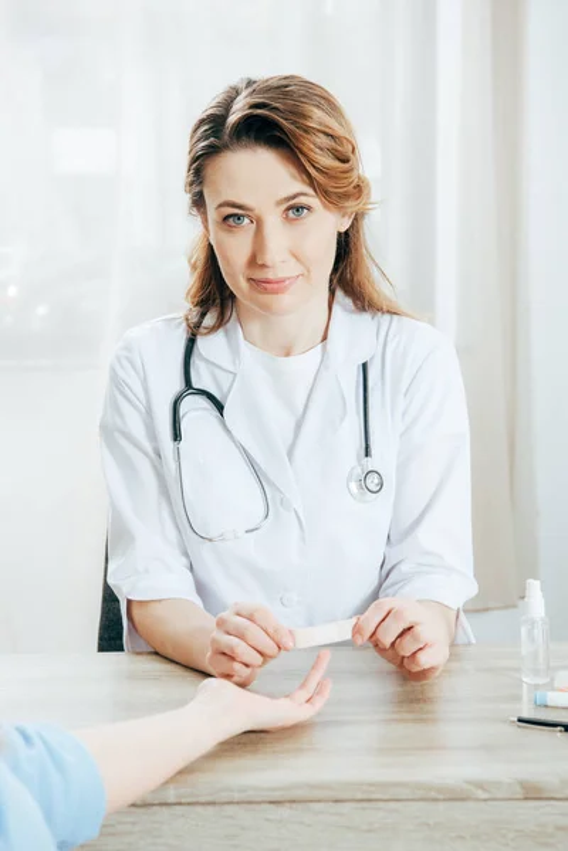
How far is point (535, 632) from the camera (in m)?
1.355
